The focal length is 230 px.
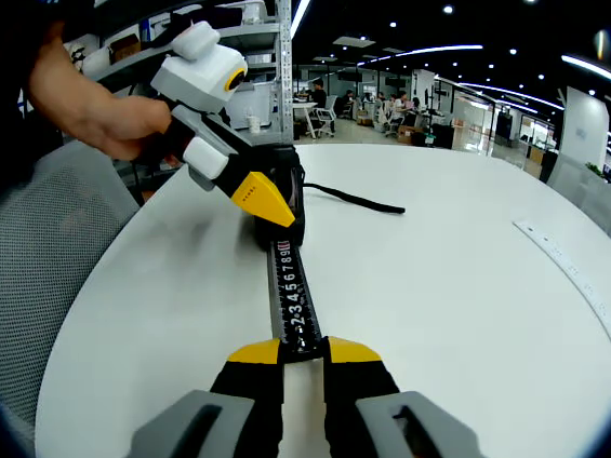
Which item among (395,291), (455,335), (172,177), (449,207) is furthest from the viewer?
(172,177)

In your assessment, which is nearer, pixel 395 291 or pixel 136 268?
pixel 395 291

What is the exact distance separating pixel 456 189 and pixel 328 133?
4.170 m

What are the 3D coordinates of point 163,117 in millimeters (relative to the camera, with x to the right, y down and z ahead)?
(-114, -90, 142)

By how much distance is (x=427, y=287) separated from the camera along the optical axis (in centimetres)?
16.5

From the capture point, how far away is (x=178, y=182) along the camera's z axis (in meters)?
0.387

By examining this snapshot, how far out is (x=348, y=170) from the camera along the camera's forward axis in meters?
0.401

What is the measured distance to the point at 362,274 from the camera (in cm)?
18.2

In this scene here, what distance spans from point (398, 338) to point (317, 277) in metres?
0.081

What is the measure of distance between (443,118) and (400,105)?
1.029 m

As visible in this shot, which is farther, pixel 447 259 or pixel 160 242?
pixel 160 242

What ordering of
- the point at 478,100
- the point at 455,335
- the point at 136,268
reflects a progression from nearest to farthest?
the point at 455,335, the point at 136,268, the point at 478,100

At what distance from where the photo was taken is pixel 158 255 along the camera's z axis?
0.205m

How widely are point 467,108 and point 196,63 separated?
6.172 m

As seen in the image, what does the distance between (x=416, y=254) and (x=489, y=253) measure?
0.326ft

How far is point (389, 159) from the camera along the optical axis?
47.1 cm

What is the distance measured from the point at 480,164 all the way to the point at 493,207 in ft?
1.149

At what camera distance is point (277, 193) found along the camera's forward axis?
0.176m

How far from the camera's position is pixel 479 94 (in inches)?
154.99

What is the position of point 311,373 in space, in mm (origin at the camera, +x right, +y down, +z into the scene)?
(4, 83, 113)

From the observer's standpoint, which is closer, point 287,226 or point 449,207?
point 287,226

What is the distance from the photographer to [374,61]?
187.21 inches

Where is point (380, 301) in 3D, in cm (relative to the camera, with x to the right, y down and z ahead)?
(5.5, 5.4, 15.7)
